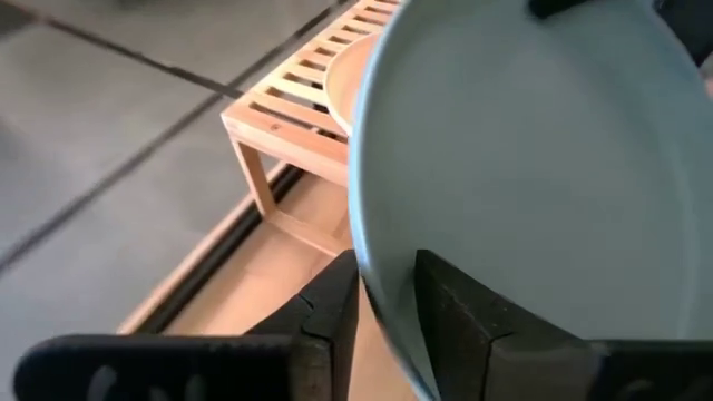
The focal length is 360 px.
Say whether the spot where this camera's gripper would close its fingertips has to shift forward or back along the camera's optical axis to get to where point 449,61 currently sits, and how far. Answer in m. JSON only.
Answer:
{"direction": "forward", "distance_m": 0.018}

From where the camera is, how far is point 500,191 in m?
0.134

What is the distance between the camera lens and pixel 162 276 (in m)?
1.379

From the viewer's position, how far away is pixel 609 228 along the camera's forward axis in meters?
0.150

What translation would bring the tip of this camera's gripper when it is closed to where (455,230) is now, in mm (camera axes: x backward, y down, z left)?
(-13, -10, -23)

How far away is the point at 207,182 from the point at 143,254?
0.418m

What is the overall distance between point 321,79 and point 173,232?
4.575 ft

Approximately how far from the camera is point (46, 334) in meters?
1.250

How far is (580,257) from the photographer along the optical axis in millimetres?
142

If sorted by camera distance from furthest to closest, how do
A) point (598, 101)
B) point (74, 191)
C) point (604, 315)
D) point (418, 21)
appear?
point (74, 191), point (598, 101), point (604, 315), point (418, 21)

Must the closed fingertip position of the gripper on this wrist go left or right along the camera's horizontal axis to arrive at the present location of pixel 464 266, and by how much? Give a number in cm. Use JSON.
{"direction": "right", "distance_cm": 2.5}

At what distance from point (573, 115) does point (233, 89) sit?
2249 mm

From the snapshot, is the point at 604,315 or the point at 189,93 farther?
the point at 189,93

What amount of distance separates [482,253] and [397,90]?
2.48 inches

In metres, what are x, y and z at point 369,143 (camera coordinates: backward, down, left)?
(-0.104, -0.017, -0.003)

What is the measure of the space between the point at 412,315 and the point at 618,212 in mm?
112

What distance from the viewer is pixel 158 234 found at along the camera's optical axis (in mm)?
1503

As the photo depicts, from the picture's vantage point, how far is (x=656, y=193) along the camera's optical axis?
0.532 ft

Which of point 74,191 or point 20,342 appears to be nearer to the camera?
point 20,342

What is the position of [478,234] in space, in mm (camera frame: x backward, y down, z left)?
(-127, 11, -42)

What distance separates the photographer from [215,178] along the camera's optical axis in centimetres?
168.9

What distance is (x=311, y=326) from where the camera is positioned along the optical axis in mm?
60

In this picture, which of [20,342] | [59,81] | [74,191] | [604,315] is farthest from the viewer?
[59,81]

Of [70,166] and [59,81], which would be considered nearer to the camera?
[70,166]

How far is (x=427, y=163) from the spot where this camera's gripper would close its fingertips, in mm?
37

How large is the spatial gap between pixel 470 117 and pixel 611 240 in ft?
0.267

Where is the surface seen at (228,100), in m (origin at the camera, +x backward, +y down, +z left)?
(-2.067, -0.593, 0.747)
